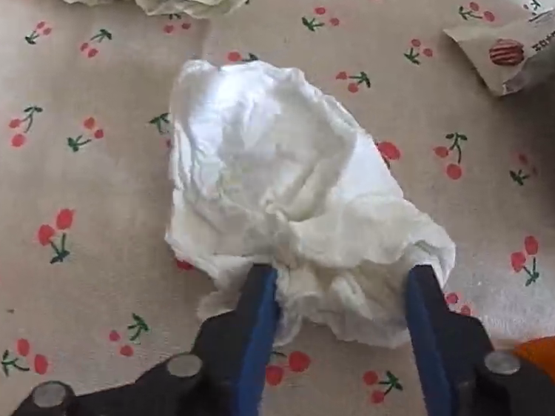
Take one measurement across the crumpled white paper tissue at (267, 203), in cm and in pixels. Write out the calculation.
Physical span ≈ 6.9 cm
Edges: (171, 201), (417, 208)
Span in pixels = sqrt((417 - 171)^2 + (208 - 201)^2) = 246 px
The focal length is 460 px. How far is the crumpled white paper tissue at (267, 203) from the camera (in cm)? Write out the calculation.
Distance = focal length * physical span / span in pixels = 460 * 6.9 / 246 = 12.9 cm
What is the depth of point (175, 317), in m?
0.121
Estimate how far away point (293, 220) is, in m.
0.116
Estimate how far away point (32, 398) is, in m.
0.061
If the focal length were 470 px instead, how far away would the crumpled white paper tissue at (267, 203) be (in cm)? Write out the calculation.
Distance = focal length * physical span / span in pixels = 470 * 6.9 / 246 = 13.2 cm
